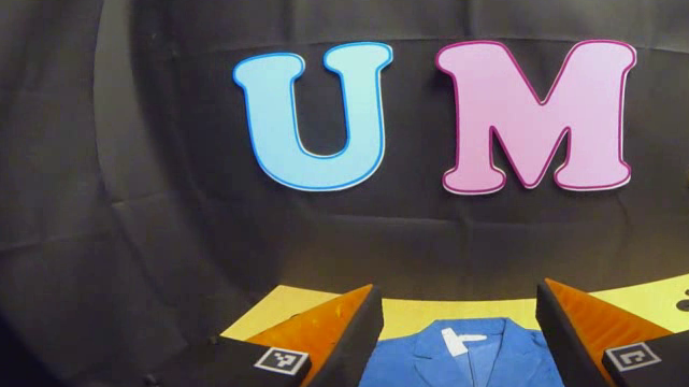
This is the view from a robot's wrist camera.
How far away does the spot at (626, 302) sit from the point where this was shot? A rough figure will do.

51 centimeters

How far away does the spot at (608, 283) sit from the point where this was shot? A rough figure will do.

57 centimeters

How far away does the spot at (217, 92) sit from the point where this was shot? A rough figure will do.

70 centimeters

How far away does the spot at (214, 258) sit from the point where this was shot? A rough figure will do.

92 centimeters

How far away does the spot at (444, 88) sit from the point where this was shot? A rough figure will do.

56 centimeters

